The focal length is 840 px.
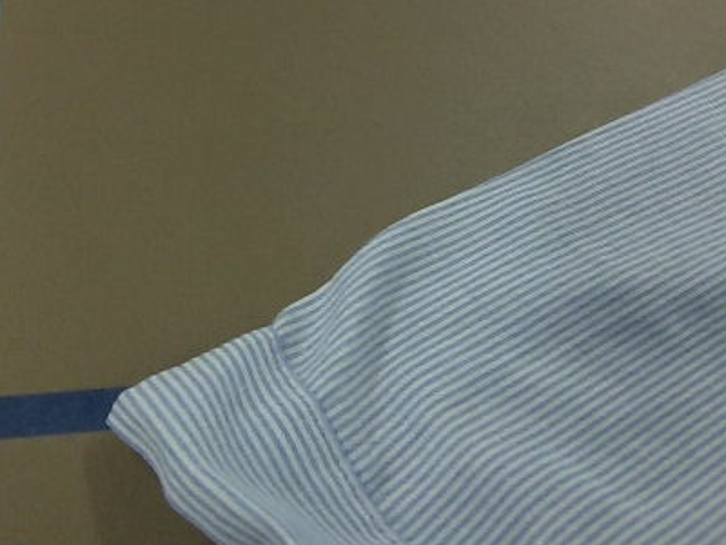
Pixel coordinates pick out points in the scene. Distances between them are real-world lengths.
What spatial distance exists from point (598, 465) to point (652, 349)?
3.7 centimetres

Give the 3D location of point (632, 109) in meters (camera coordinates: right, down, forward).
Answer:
(0.085, -0.051, 0.265)

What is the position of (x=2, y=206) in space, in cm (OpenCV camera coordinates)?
(-9.2, -1.7, 21.5)

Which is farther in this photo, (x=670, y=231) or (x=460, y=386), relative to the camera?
(x=670, y=231)

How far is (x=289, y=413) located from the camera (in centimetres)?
18.9

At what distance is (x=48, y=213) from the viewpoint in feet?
0.707

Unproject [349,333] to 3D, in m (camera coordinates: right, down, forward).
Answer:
(-0.003, 0.015, 0.206)

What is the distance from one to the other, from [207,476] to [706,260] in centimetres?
14.8

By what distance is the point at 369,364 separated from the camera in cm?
20.3

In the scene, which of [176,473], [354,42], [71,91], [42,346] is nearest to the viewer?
[176,473]

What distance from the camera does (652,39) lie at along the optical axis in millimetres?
284

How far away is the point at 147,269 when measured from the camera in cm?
21.1

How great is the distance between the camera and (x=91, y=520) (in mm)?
179

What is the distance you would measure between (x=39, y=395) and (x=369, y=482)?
77mm

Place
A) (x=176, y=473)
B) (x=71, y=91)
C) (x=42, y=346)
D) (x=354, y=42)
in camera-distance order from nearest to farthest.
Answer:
(x=176, y=473) < (x=42, y=346) < (x=71, y=91) < (x=354, y=42)

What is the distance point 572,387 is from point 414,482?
0.158ft

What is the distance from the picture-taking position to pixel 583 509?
0.629ft

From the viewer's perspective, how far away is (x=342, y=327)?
20.7cm

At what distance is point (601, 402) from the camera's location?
209 mm

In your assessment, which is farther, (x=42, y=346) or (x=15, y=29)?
(x=15, y=29)

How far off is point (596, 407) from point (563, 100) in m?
0.103

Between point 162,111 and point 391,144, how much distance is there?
6.6cm
